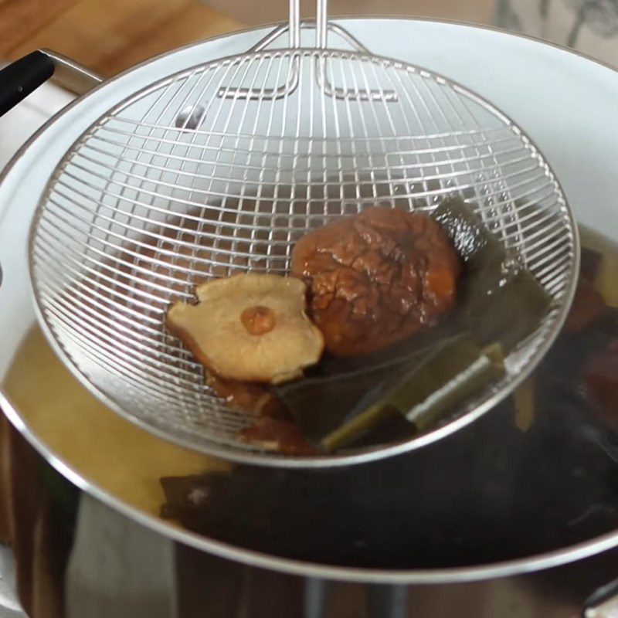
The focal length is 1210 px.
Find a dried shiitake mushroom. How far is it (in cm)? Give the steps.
Location: (377, 276)
Opposite edges: (310, 295), (457, 255)
Size in pixels = sqrt((457 - 310)^2 + (295 - 255)^2) = 152 px
True size: about 5.2 cm
Distance = focal length * true size / size in pixels = 1210 * 5.2 / 152 = 41.4 cm
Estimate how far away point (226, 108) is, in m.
0.45
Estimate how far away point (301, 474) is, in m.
0.39
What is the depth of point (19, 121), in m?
0.46
